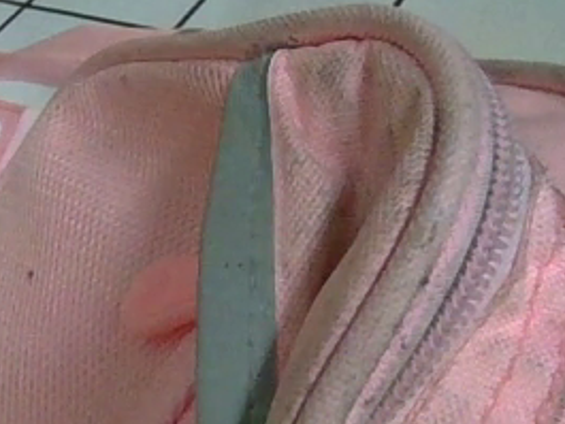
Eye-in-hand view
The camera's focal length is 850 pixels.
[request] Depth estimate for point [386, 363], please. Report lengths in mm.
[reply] ~85 mm.
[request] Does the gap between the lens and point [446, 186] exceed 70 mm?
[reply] Yes.
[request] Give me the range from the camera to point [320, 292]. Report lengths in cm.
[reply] ~9 cm.
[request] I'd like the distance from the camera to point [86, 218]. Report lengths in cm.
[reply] ~17 cm.
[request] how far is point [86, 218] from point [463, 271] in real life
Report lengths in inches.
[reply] ~4 in.
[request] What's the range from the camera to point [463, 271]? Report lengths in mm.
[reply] ~92 mm.
